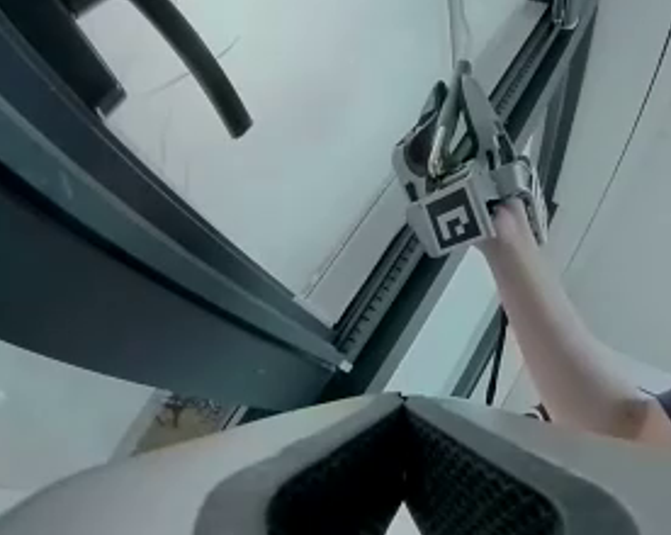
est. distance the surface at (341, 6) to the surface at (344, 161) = 17 centimetres
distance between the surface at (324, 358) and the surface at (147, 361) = 21 centimetres
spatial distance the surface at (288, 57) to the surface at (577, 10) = 66 centimetres
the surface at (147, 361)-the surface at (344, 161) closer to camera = the surface at (147, 361)
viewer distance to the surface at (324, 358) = 40 centimetres
